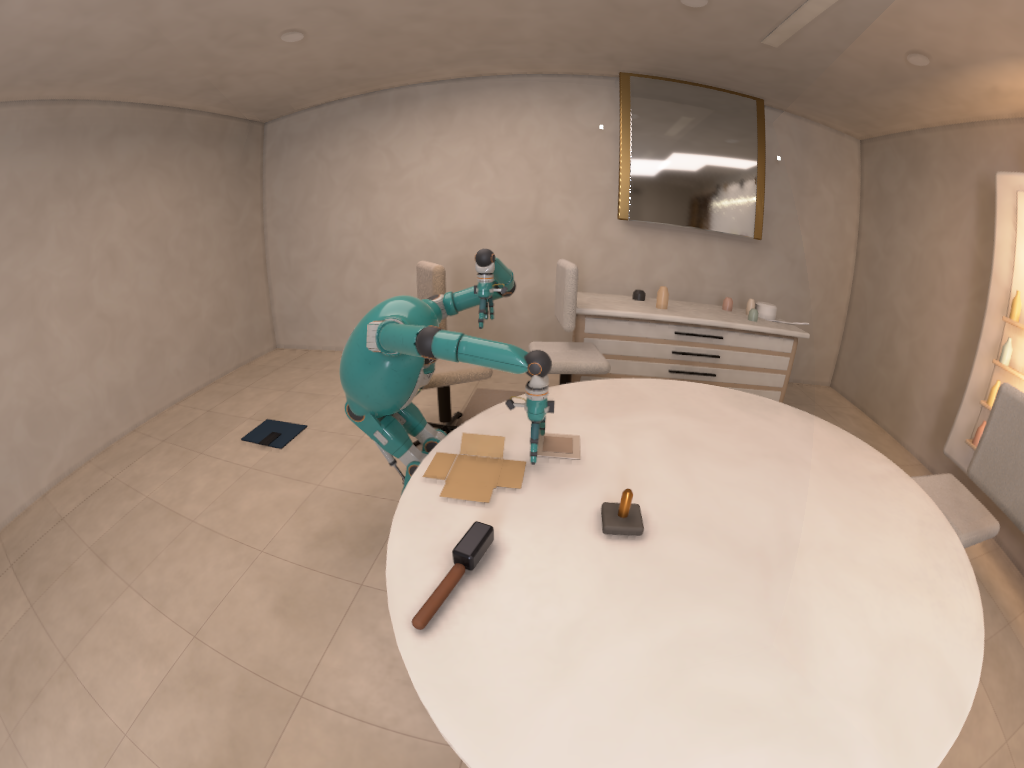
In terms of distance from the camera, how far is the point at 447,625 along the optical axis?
550 millimetres

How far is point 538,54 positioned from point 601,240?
6.356 feet

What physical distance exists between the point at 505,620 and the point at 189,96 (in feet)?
15.236

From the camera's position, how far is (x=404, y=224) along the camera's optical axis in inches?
149.12

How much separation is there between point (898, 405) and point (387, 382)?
441.0 centimetres

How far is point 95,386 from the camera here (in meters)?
1.933

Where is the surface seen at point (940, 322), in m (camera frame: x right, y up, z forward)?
(3.793, 0.544, 1.844)

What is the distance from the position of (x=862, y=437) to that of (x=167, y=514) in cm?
546.7

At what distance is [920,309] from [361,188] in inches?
232.84

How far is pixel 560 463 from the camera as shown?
3.325 feet

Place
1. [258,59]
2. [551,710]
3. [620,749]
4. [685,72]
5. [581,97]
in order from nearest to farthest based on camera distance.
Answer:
[620,749]
[551,710]
[258,59]
[685,72]
[581,97]

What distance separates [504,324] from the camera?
13.335 ft

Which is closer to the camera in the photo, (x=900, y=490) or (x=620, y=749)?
(x=620, y=749)

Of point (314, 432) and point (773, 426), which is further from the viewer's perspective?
point (314, 432)

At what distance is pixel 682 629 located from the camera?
52.3cm

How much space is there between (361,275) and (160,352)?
2.425m

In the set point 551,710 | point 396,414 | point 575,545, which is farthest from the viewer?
point 396,414

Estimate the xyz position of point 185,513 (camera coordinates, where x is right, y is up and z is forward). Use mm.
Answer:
(-1957, -776, 1634)

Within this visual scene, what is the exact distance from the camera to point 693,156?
296.6cm

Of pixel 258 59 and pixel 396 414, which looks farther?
pixel 258 59

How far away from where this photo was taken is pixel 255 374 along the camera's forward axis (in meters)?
3.710

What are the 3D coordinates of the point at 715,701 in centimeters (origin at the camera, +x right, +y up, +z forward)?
(30.7, -47.9, 38.4)

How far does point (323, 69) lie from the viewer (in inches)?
95.29
